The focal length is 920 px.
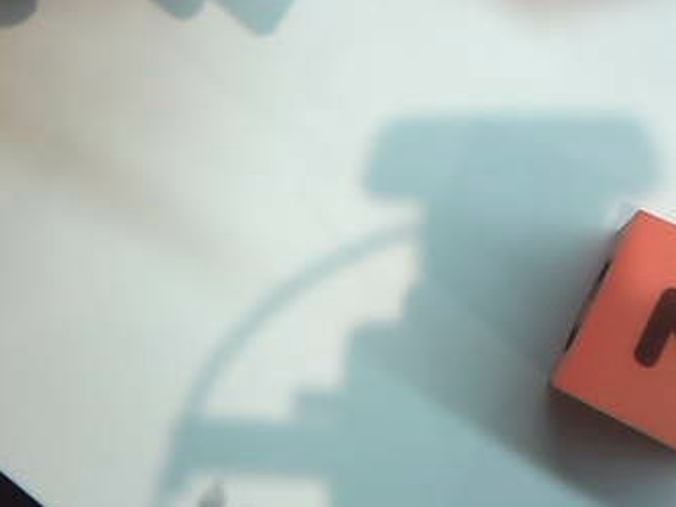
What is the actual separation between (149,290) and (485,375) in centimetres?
11.5

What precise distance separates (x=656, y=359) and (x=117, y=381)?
174mm

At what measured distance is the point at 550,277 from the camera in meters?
0.290

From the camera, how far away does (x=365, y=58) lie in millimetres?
307

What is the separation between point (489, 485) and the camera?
28.9 cm

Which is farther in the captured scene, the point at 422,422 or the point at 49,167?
the point at 49,167

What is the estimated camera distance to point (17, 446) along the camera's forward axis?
0.320 m

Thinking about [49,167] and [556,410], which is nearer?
[556,410]

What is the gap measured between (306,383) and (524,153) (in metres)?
0.102

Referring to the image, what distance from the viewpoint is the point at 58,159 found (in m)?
0.326

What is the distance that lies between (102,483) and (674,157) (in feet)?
0.696

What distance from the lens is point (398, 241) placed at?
0.300 m

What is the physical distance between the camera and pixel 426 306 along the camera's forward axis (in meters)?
0.297

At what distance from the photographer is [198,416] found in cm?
30.9

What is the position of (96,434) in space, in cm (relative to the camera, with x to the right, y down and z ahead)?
(-8.1, 6.1, 31.5)

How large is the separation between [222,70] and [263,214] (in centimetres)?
5.3

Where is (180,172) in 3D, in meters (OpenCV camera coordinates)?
(-0.054, -0.028, 0.317)

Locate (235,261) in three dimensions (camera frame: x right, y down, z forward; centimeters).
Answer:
(-3.5, 0.3, 31.0)

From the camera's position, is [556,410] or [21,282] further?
[21,282]

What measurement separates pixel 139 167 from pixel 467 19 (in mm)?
123

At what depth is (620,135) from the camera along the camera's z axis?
0.289 meters
